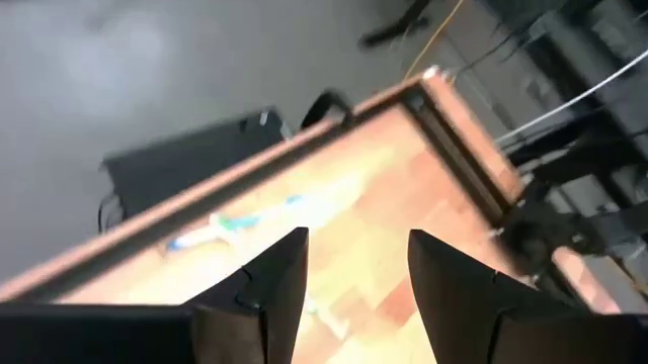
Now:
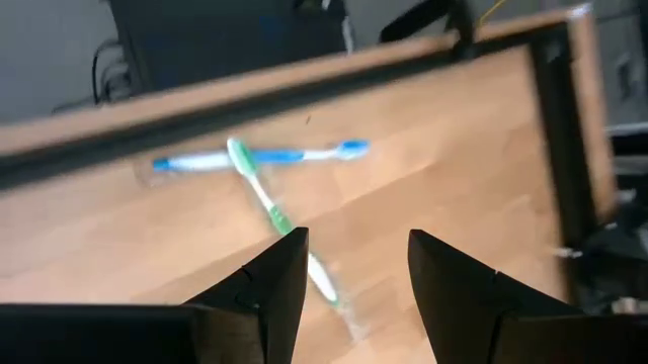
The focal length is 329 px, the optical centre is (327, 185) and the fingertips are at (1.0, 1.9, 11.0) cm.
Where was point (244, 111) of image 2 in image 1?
[220, 196]
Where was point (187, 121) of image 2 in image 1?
[184, 211]
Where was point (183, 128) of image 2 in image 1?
[182, 218]
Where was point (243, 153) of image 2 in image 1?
[223, 221]
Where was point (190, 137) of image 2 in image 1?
[188, 221]
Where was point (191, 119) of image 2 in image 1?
[187, 209]
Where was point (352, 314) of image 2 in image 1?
[332, 318]
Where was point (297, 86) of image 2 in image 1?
[255, 170]
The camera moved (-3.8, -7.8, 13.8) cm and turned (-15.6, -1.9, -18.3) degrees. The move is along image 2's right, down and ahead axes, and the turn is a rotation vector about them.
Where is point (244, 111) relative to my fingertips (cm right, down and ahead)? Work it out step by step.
Match in image 1: (220, 196)
Lens distortion: small
Without the rotation = (220, 196) rotated by (15.6, 1.9, 18.3) degrees = (244, 73)
Disparity in y = 73 - 111 = -38 px
Pixels from centre = 73 - 185 = -112 px
Depth = (focal length × move down - pixels from centre × move ahead) / disparity = (329 × (-7.8) - (-112) × 13.8) / (-38) = (-2566.2 - (-1545.6)) / (-38) = -1020.6 / (-38) = 26.9 cm
Right of the camera = (x - centre x) × depth / focal length = (244 - 327) × 26.9 / 329 = -6.8 cm
Down from the camera = (y - centre y) × depth / focal length = (111 - 185) × 26.9 / 329 = -6.1 cm
Offset = (right, down, depth) - fingertips = (-6.8, -6.1, 26.9) - (1.0, 1.9, 11.0) = (-7.8, -8.0, 15.9) cm
Between the fingers? no
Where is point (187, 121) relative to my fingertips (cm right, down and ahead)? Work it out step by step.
Match in image 1: (184, 211)
Lens distortion: small
Without the rotation = (184, 211) rotated by (15.6, 1.9, 18.3) degrees = (206, 76)
Disparity in y = 76 - 121 = -45 px
Pixels from centre = 76 - 185 = -109 px
Depth = (focal length × move down - pixels from centre × move ahead) / disparity = (329 × (-7.8) - (-109) × 13.8) / (-45) = (-2566.2 - (-1504.2)) / (-45) = -1062 / (-45) = 23.6 cm
Right of the camera = (x - centre x) × depth / focal length = (187 - 327) × 23.6 / 329 = -10.0 cm
Down from the camera = (y - centre y) × depth / focal length = (121 - 185) × 23.6 / 329 = -4.6 cm
Offset = (right, down, depth) - fingertips = (-10.0, -4.6, 23.6) - (1.0, 1.9, 11.0) = (-11.0, -6.5, 12.6) cm
Between the fingers? no
